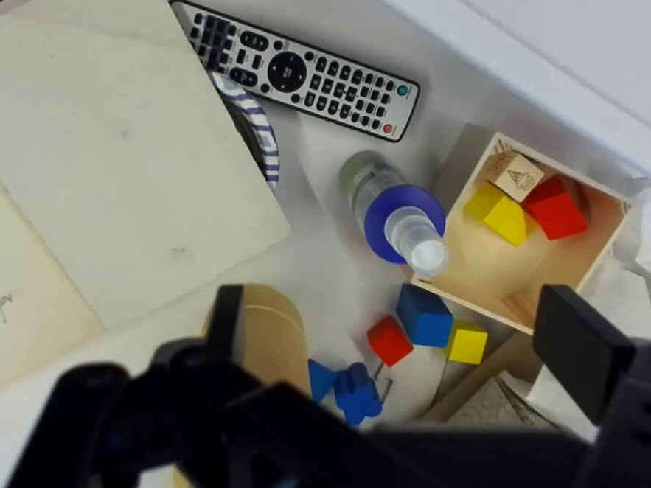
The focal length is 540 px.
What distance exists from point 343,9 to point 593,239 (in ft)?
0.90

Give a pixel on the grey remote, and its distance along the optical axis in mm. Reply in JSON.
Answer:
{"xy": [352, 98], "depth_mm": 425}

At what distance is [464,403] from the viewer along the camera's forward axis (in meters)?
0.52

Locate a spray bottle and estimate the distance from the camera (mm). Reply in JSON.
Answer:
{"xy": [404, 223], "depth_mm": 322}

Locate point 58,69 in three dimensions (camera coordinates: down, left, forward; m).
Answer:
(-0.125, 0.191, 0.374)

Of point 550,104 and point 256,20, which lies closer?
point 550,104

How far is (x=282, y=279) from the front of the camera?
47.9 cm

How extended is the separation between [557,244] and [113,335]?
39.9 cm

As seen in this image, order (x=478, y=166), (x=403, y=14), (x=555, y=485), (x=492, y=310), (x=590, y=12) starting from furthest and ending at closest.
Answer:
1. (x=492, y=310)
2. (x=478, y=166)
3. (x=590, y=12)
4. (x=403, y=14)
5. (x=555, y=485)

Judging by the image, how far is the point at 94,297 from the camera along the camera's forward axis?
0.43m

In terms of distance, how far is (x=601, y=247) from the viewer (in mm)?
451

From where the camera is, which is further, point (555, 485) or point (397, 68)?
point (397, 68)

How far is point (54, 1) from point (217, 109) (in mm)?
132

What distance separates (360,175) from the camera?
1.343 ft

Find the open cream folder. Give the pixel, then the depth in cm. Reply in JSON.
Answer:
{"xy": [105, 160], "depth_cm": 39.6}

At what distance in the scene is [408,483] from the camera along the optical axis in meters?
0.07

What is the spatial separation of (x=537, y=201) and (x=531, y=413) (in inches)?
6.82

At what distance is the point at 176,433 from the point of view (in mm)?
113

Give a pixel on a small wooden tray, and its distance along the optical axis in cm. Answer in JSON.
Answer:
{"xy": [473, 301], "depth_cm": 44.7}

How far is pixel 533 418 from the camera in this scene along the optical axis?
449 mm

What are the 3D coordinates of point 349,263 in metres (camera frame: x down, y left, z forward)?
(0.017, -0.021, 0.483)
